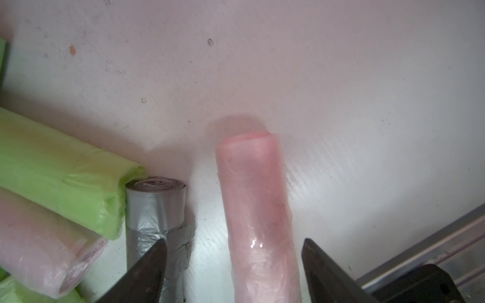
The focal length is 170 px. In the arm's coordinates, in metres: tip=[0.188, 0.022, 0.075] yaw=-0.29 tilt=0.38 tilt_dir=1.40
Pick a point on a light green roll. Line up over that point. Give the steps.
Light green roll: at (69, 176)
Going straight down, the gripper lands at: (237, 219)
Error right in the image ≈ -0.122 m
Error up in the image ≈ 0.030 m
Image right, in the arm's axes = (cos(yaw), sin(yaw)) = (cos(-0.29), sin(-0.29)) = (0.958, -0.286)
Image up, in the arm's axes = (-sin(yaw), cos(yaw)) = (0.286, 0.958)
Move = error right * image right + error up * image up = -0.122 * (0.958, -0.286) + 0.030 * (0.286, 0.958) = (-0.108, 0.064) m
Target = tip + move = (0.188, 0.022) + (-0.108, 0.064) = (0.080, 0.086) m
Length of the move = sqrt((-0.108)^2 + 0.064^2) = 0.126 m
Lined up to begin with (within 0.02 m)? 0.126 >= 0.02, so no
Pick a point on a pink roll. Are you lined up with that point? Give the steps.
Pink roll: at (248, 155)
Going straight down, the gripper lands at: (237, 219)
Error right in the image ≈ 0.007 m
Error up in the image ≈ 0.046 m
Image right, in the arm's axes = (cos(yaw), sin(yaw)) = (cos(-0.29), sin(-0.29)) = (0.958, -0.286)
Image up, in the arm's axes = (-sin(yaw), cos(yaw)) = (0.286, 0.958)
Move = error right * image right + error up * image up = 0.007 * (0.958, -0.286) + 0.046 * (0.286, 0.958) = (0.020, 0.042) m
Target = tip + move = (0.188, 0.022) + (0.020, 0.042) = (0.208, 0.064) m
Length of the move = sqrt(0.020^2 + 0.042^2) = 0.047 m
Lined up (within 0.02 m)? 0.047 >= 0.02, so no
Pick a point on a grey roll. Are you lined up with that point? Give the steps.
Grey roll: at (155, 195)
Going straight down, the gripper lands at: (237, 219)
Error right in the image ≈ -0.062 m
Error up in the image ≈ 0.017 m
Image right, in the arm's axes = (cos(yaw), sin(yaw)) = (cos(-0.29), sin(-0.29)) = (0.958, -0.286)
Image up, in the arm's axes = (-sin(yaw), cos(yaw)) = (0.286, 0.958)
Move = error right * image right + error up * image up = -0.062 * (0.958, -0.286) + 0.017 * (0.286, 0.958) = (-0.055, 0.034) m
Target = tip + move = (0.188, 0.022) + (-0.055, 0.034) = (0.133, 0.056) m
Length of the move = sqrt((-0.055)^2 + 0.034^2) = 0.065 m
Lined up (within 0.02 m)? 0.065 >= 0.02, so no
